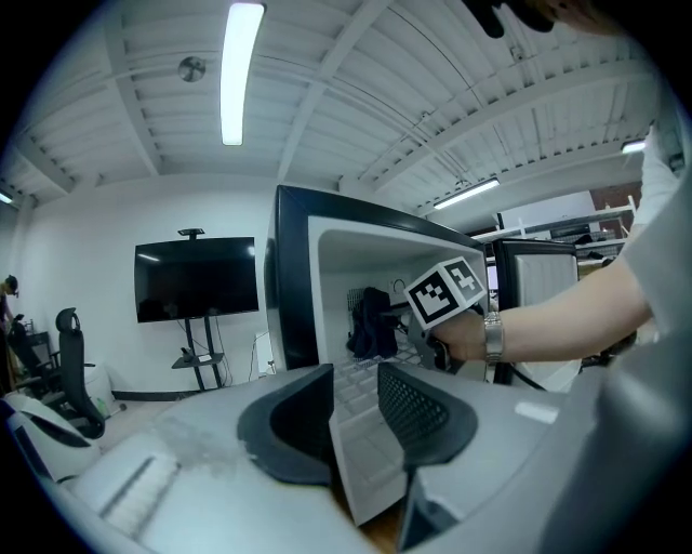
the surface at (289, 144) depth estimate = 55.8 inches
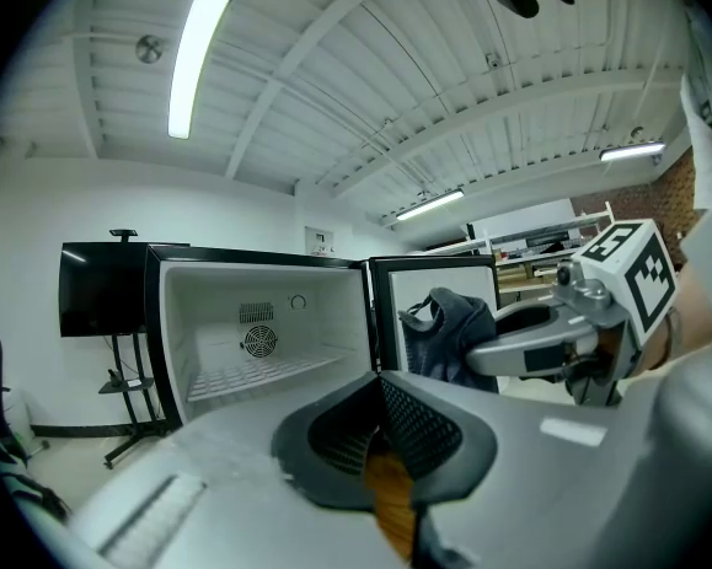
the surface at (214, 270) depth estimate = 9.9 inches
